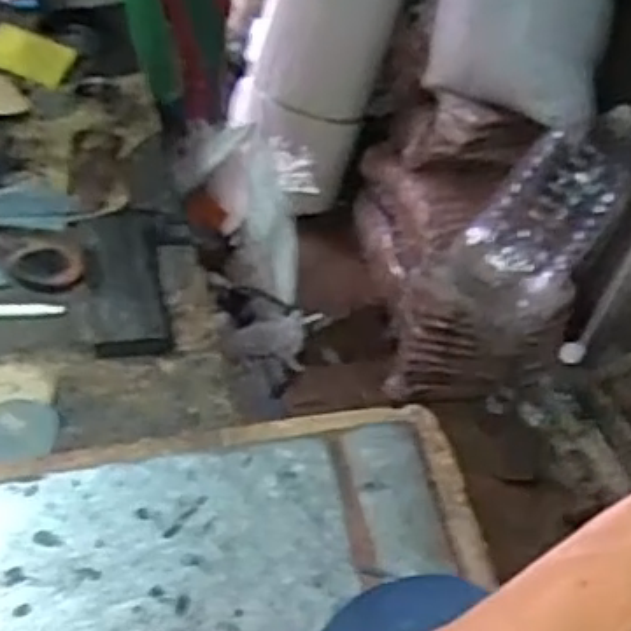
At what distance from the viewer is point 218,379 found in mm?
672

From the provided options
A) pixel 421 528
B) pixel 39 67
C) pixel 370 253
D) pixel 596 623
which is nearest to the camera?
pixel 596 623

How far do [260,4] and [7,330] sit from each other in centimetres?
220.5

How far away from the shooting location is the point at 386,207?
2.226 metres

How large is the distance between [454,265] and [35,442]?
1.281 metres

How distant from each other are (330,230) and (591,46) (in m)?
0.735

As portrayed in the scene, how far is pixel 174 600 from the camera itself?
1.632ft

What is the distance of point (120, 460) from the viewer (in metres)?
0.567

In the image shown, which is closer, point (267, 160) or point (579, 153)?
point (267, 160)

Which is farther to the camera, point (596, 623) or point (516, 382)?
point (516, 382)

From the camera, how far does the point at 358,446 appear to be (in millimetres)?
570

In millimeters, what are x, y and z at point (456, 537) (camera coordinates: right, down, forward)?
(77, 121, 535)

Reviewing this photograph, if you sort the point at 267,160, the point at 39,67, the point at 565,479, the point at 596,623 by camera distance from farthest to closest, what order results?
the point at 565,479 → the point at 267,160 → the point at 39,67 → the point at 596,623

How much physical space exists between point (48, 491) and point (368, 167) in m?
1.774

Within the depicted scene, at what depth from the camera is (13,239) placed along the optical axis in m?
0.769

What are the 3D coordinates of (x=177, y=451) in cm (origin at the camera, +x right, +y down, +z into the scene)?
(-8.1, 8.0, 57.1)

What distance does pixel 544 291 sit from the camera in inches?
71.27

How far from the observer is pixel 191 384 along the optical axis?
2.156 ft

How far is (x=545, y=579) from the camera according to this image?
0.352m

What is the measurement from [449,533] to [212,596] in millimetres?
134

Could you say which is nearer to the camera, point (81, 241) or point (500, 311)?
point (81, 241)

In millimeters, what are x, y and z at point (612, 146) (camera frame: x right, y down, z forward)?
(522, -296, 1790)

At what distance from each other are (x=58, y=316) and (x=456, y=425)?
132.5cm
